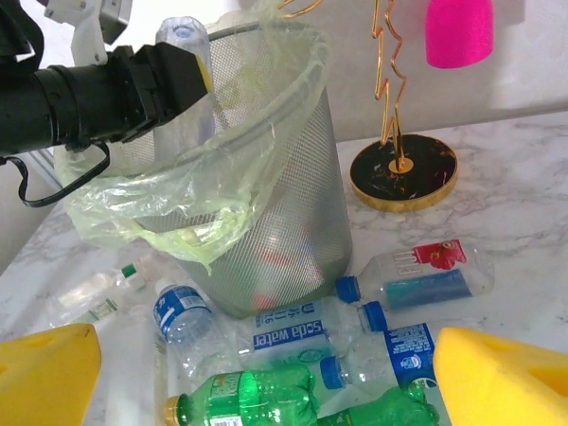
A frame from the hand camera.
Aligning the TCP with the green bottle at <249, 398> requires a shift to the left.
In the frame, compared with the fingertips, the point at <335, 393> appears lower.
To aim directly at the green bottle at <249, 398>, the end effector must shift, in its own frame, down.
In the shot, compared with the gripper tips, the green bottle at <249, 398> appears lower.
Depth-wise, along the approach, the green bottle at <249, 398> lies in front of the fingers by 17.5 cm.
